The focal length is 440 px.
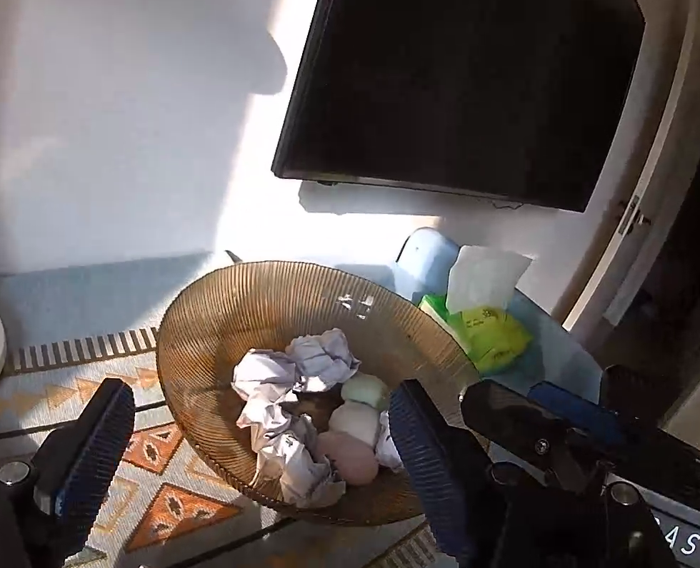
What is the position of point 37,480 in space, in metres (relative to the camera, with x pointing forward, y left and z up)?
(0.063, 0.059, -0.040)

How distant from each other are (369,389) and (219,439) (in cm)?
13.5

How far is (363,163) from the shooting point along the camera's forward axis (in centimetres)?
42.1

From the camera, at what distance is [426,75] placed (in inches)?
15.97

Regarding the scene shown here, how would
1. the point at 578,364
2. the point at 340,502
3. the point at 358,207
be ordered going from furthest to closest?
1. the point at 358,207
2. the point at 578,364
3. the point at 340,502

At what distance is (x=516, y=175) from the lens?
25.72 inches

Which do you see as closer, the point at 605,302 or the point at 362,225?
the point at 362,225

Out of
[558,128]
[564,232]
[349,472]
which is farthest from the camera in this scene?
[564,232]

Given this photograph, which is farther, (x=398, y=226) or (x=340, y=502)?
(x=398, y=226)

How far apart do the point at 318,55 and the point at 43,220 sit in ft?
0.975

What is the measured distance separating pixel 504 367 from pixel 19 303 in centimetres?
54.3

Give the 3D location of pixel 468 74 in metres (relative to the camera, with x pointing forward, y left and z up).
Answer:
(0.445, -0.143, 0.230)

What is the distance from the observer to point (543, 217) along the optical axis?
1.153m

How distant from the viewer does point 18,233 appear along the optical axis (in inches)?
12.95

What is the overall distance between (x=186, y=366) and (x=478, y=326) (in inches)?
12.57

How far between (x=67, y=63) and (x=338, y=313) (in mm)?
350

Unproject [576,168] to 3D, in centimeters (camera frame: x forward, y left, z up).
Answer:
(82.6, -49.3, 23.4)

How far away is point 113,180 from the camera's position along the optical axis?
37.0cm

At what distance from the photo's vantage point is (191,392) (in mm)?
309

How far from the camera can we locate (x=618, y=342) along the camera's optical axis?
116.93 inches

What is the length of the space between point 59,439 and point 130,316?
33.4cm

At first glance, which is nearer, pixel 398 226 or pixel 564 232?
pixel 398 226

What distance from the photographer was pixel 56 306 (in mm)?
341
